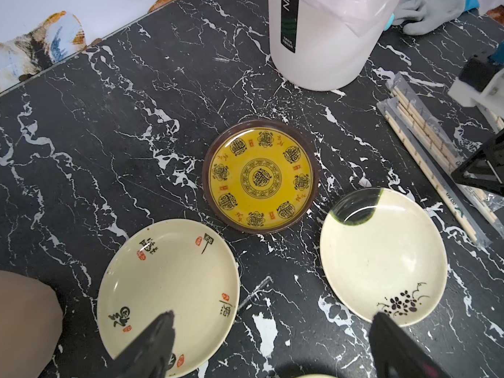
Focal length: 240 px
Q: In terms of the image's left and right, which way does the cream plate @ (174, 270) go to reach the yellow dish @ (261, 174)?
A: Right.
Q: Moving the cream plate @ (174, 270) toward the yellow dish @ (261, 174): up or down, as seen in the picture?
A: Up.
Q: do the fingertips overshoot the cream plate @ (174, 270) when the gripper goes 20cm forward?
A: Yes.
